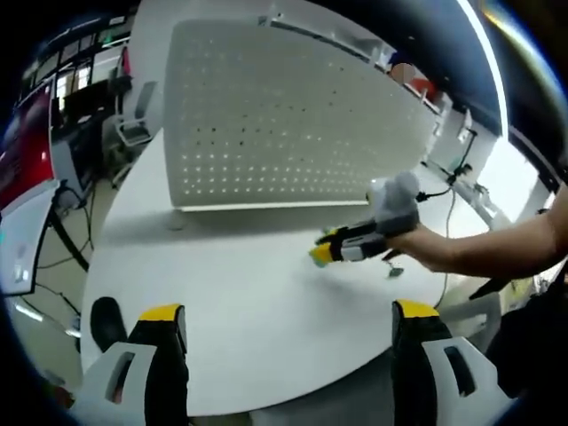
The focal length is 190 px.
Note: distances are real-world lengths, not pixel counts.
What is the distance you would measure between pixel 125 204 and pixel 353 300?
542 millimetres

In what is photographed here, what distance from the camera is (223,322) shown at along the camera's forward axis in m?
0.23

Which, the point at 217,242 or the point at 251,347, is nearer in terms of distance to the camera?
the point at 251,347

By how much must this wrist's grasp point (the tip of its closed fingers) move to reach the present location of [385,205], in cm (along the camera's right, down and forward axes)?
(12.7, -6.5, 9.1)

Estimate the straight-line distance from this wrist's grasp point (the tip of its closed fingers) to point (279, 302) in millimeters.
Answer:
173

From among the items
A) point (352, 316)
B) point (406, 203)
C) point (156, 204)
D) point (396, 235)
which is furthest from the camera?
point (156, 204)

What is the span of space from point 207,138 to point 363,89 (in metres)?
0.32

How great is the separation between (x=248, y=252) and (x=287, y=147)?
21.3 centimetres

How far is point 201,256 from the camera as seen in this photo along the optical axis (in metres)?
0.30

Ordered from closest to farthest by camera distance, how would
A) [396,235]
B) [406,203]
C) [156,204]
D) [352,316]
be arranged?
[406,203]
[396,235]
[352,316]
[156,204]

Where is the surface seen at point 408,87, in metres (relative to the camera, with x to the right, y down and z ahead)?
(2.162, -2.306, 2.224)

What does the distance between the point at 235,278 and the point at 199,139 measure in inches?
9.52

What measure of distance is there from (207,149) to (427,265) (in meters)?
0.40

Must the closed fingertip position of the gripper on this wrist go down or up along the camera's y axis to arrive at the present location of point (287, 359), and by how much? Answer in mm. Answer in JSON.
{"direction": "down", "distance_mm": 146}

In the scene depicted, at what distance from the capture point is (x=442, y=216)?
0.71 meters

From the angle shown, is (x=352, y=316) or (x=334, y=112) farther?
(x=334, y=112)

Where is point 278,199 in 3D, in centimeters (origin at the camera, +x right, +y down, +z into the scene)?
(-2.0, -4.2, 43.7)

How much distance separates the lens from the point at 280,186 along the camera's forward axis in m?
0.41

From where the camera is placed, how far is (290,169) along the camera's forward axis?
1.277 ft

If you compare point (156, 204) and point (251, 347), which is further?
point (156, 204)

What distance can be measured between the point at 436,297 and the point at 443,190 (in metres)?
1.27

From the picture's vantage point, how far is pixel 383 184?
0.22m

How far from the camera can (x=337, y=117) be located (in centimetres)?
33.4

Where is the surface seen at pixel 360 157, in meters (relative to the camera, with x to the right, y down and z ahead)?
(0.183, -0.148, 0.428)

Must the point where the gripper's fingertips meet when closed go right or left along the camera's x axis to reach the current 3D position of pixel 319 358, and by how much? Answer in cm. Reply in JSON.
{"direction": "right", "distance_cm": 4.9}

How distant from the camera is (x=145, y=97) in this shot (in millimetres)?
1096

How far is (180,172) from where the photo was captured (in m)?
0.31
